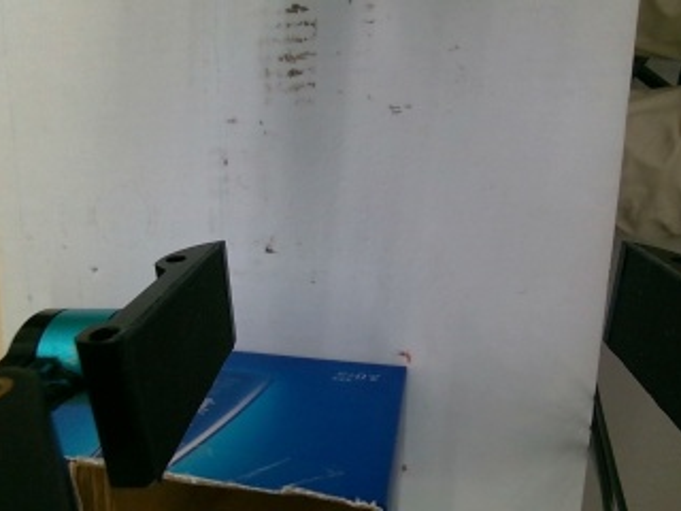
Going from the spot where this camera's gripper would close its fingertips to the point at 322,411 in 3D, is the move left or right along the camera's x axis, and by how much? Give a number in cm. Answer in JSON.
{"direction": "left", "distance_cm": 3.0}

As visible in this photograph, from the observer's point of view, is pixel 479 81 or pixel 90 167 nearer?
pixel 479 81

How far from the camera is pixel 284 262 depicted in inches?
14.54

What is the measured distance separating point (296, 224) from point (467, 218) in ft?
0.426

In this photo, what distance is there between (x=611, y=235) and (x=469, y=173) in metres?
0.112

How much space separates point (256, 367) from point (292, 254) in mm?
90

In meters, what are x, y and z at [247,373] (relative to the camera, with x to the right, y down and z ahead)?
(-0.067, 0.086, 0.344)

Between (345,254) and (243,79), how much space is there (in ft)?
0.502

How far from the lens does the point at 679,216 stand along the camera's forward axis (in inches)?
16.40

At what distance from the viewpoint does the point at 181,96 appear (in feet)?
1.207

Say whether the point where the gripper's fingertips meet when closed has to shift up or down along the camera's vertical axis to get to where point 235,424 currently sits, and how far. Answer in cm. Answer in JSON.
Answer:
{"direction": "down", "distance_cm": 9.0}

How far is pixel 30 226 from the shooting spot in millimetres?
412

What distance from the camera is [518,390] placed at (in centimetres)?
34.5

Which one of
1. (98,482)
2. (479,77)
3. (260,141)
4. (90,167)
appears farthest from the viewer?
(90,167)

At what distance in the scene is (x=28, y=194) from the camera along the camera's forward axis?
408 millimetres

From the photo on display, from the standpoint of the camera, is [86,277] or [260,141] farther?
[86,277]

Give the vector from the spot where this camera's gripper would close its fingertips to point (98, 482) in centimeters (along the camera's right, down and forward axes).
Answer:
(-14.2, 10.9, 13.4)

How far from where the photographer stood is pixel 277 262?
1.215ft

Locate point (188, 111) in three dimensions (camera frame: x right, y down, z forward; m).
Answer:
(-0.117, -0.111, 0.368)

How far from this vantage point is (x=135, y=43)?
0.370 m

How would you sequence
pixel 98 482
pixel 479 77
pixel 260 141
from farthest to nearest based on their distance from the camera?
pixel 260 141 > pixel 479 77 > pixel 98 482

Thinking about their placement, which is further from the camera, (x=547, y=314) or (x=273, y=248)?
(x=273, y=248)

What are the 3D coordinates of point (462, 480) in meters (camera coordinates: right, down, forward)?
(0.099, 0.182, 0.365)

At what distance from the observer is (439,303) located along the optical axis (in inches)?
13.71

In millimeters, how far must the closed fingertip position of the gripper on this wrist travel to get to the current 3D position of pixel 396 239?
238

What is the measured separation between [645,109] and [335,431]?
0.409m

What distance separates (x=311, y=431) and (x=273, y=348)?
0.125 meters
